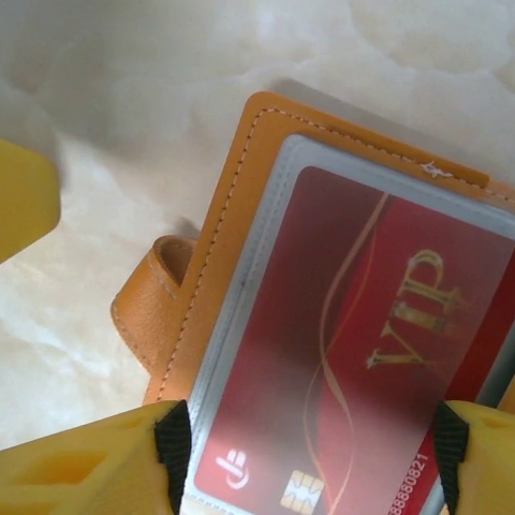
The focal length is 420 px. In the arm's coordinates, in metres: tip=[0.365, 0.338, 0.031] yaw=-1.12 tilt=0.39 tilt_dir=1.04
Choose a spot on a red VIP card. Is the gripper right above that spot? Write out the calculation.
Red VIP card: at (374, 343)
Where the gripper would land: (317, 411)
Error right in the picture ≈ 0.014 m
Error up in the picture ≈ 0.017 m
Picture right, in the arm's axes = (cos(yaw), sin(yaw)) = (cos(-1.12), sin(-1.12)) = (0.436, -0.900)
Picture up, in the arm's axes = (-sin(yaw), cos(yaw)) = (0.900, 0.436)
Move = error right * picture right + error up * picture up = 0.014 * (0.436, -0.900) + 0.017 * (0.900, 0.436) = (0.021, -0.005) m
New position = tip + move = (0.365, 0.338) + (0.021, -0.005) = (0.386, 0.333) m
Length of the move = sqrt(0.021^2 + (-0.005)^2) = 0.022 m
Lined up (within 0.02 m)? 0.022 >= 0.02, so no
